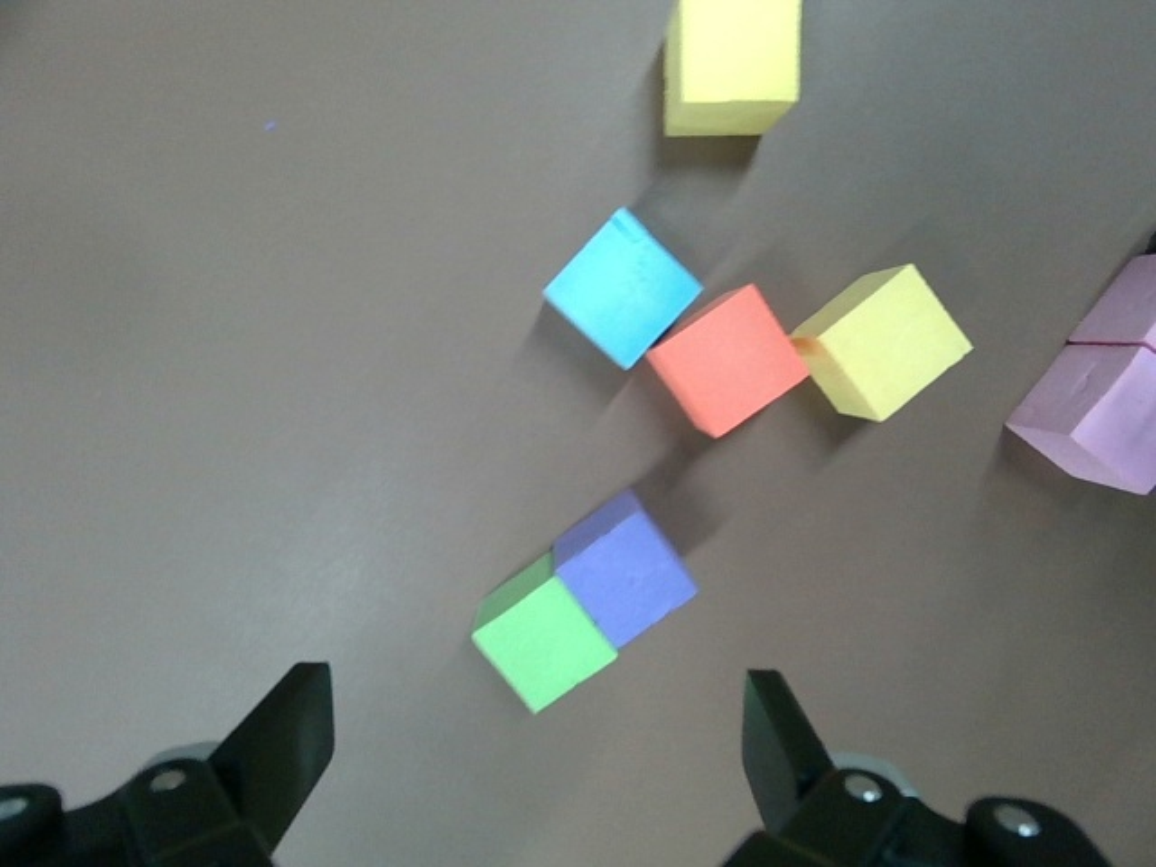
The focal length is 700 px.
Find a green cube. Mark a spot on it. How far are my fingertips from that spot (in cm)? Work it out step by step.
Where the fingertips would meet: at (539, 705), depth ≈ 16.4 cm
Green cube: at (540, 636), depth ≈ 39.3 cm
Ahead = object depth - fingertip depth = 39.3 - 16.4 = 22.9 cm
Right of the fingertips ≈ -1.4 cm
Down from the fingertips ≈ 4.8 cm
Straight-line distance = √(ahead² + right² + down²) = √(22.9² + (-1.4)² + 4.8²) = 23.4 cm
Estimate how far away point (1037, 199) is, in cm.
42.6
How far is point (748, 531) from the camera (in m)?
0.450
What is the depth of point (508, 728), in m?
0.464
